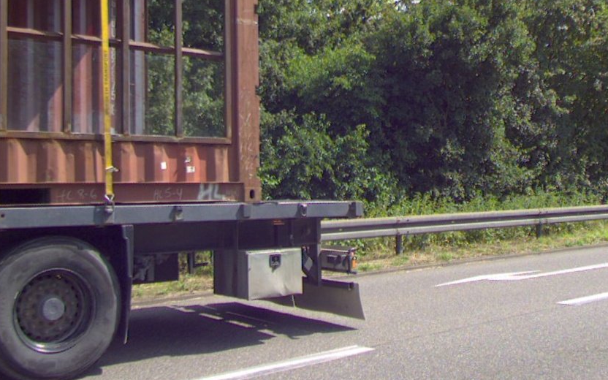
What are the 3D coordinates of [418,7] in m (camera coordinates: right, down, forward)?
(2.62, -4.02, 16.41)

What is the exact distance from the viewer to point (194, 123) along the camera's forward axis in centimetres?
597

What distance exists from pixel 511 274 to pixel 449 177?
7.35m

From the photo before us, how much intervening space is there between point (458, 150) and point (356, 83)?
126 inches

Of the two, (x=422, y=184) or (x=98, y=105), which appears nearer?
(x=98, y=105)

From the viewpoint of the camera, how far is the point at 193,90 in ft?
19.7

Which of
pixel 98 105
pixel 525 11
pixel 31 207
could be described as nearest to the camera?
pixel 31 207

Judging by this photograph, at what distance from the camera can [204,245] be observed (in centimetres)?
668

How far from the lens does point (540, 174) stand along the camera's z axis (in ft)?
67.7

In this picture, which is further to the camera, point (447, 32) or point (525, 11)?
point (525, 11)

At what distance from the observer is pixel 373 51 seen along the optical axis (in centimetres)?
1995

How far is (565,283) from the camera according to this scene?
9.59m

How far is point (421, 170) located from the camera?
60.7 feet

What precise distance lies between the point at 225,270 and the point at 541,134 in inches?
621

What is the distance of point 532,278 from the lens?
399 inches

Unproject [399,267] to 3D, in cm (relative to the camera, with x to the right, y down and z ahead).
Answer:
(153, 118, 1153)

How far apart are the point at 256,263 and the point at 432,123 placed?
12.0 m

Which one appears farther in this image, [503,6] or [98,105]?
[503,6]

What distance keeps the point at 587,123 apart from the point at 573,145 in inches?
63.0

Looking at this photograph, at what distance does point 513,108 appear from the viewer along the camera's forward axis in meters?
20.2

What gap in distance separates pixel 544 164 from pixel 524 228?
5.70m

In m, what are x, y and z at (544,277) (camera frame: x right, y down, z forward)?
(3.42, 1.19, 10.24)

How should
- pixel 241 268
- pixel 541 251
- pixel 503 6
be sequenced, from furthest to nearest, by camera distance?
pixel 503 6 → pixel 541 251 → pixel 241 268
